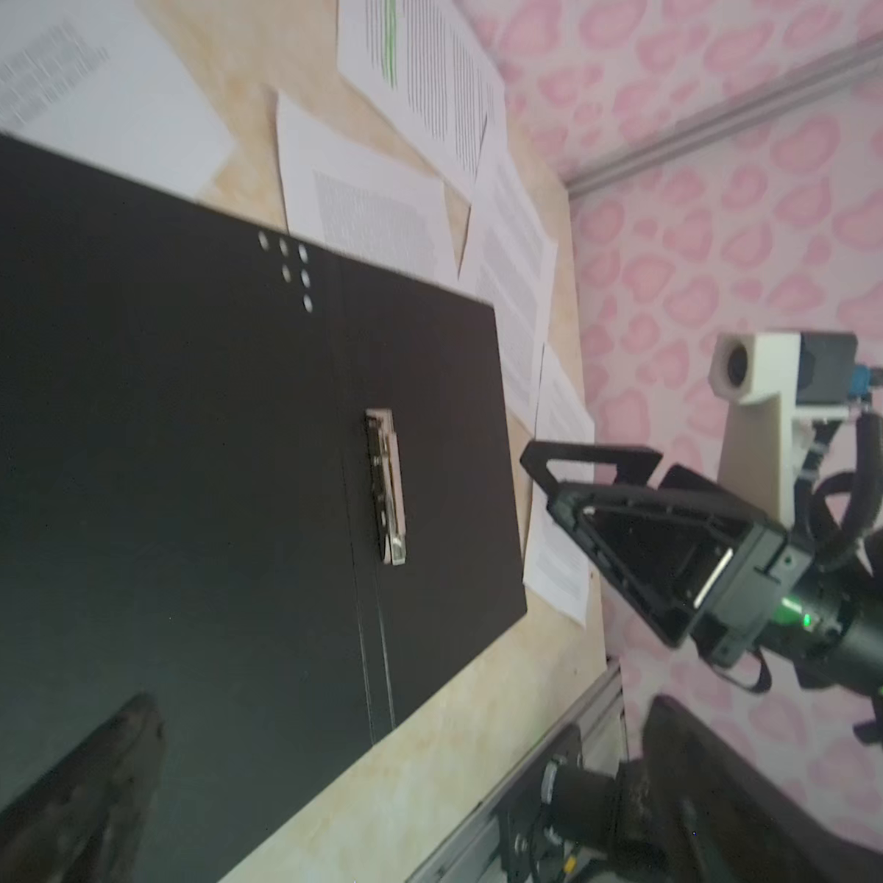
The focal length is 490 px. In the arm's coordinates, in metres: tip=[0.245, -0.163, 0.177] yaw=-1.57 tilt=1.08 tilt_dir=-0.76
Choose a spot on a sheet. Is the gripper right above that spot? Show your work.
Sheet: at (360, 204)
Going straight down, the gripper lands at: (57, 648)
Gap right in the picture ≈ 0.156 m
Gap up in the picture ≈ 0.271 m
Picture right, in the arm's axes = (cos(yaw), sin(yaw)) = (cos(-1.57), sin(-1.57)) = (0.001, -1.000)
Picture up, in the arm's axes = (-sin(yaw), cos(yaw)) = (1.000, 0.001)
Move = gap right · picture right + gap up · picture up = 0.156 · (0.001, -1.000) + 0.271 · (1.000, 0.001) = (0.271, -0.156) m
Goal = tip + move = (0.245, -0.163) + (0.271, -0.156) = (0.516, -0.319) m
Distance to move = √(0.271² + (-0.156)²) = 0.313 m
Lined up (within 0.02 m)? 0.313 ≥ 0.02, so no
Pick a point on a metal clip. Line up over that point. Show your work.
Metal clip: at (384, 458)
Going straight down, the gripper lands at: (57, 648)
Gap right in the picture ≈ 0.183 m
Gap up in the picture ≈ 0.096 m
Picture right, in the arm's axes = (cos(yaw), sin(yaw)) = (cos(-1.57), sin(-1.57)) = (0.001, -1.000)
Picture up, in the arm's axes = (-sin(yaw), cos(yaw)) = (1.000, 0.001)
Move = gap right · picture right + gap up · picture up = 0.183 · (0.001, -1.000) + 0.096 · (1.000, 0.001) = (0.096, -0.183) m
Goal = tip + move = (0.245, -0.163) + (0.096, -0.183) = (0.341, -0.346) m
Distance to move = √(0.096² + (-0.183)²) = 0.207 m
Lined up before the move (within 0.02 m)? 0.207 ≥ 0.02, so no
